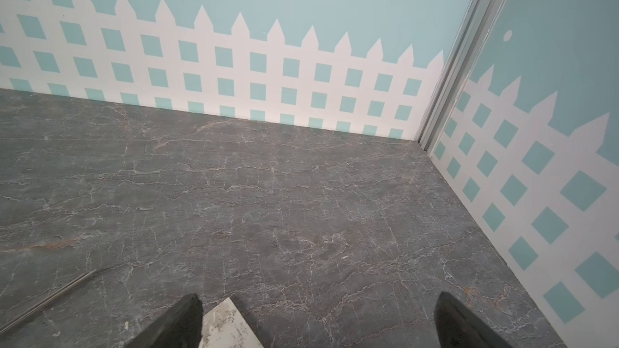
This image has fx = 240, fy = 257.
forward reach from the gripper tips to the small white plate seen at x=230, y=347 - 3.6cm.
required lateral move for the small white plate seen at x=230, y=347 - Left.
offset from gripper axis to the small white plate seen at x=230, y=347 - 5.9cm to the left, then 8.7cm down.
